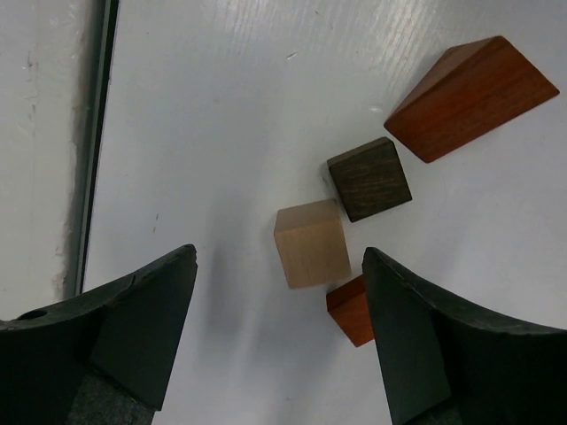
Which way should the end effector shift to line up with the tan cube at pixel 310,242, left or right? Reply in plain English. In the photo, the tan cube at pixel 310,242 is found to the right of the gripper.
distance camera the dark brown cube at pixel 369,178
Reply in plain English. The range from the camera to the dark brown cube at pixel 369,178 is 15.5 cm.
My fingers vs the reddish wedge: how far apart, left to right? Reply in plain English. In the left-right direction, the reddish wedge is displaced from the claw by 7.1 cm to the right.
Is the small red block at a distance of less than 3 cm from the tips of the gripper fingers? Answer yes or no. No
